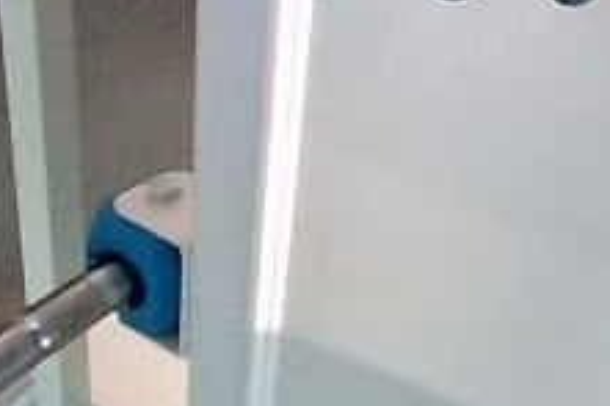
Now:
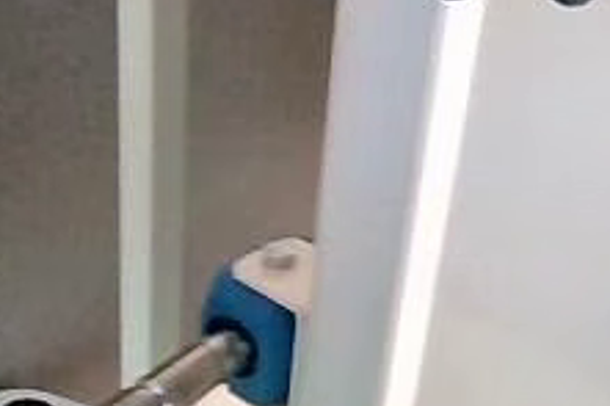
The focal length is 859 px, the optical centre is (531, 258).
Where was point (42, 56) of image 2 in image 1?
out of view
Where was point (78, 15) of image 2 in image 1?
out of view
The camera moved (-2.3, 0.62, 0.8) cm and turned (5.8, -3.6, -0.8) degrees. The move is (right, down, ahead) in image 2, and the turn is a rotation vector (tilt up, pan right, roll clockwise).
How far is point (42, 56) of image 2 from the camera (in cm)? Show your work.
Match in image 1: out of view, so can't triangulate
Estimated depth ≈ 55.0 cm
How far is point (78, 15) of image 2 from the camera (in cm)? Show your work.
Match in image 1: out of view, so can't triangulate
Estimated depth ≈ 56.0 cm
